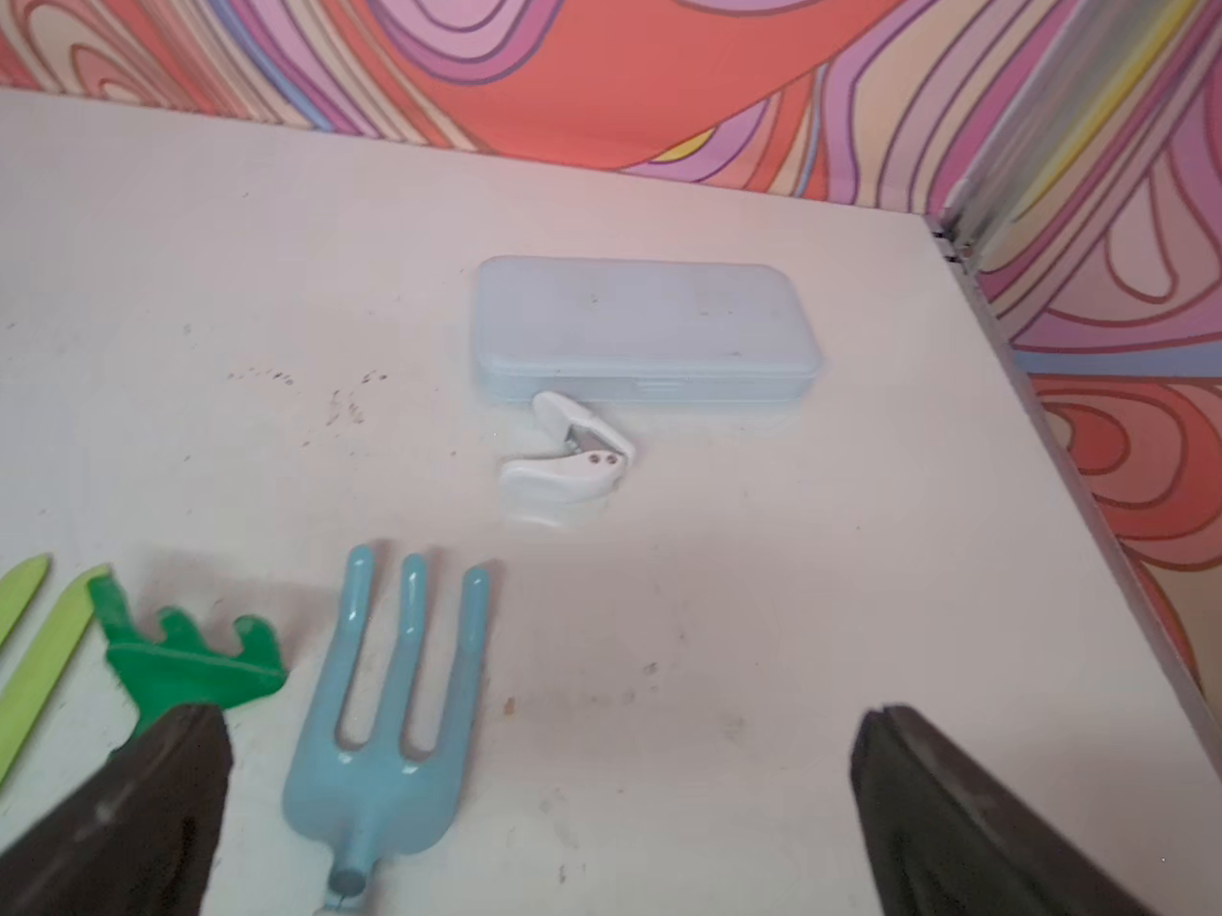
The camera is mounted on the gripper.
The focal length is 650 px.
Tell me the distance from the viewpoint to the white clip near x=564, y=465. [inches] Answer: ~12.6 in.
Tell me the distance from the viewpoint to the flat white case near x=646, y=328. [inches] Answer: ~14.9 in.
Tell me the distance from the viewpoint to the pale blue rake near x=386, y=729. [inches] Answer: ~9.9 in.
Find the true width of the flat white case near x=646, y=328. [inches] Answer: ~3.4 in.
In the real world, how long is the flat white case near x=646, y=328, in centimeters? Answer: ~20.5 cm.
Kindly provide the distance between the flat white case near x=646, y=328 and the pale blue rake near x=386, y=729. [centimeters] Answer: ~23.1 cm.
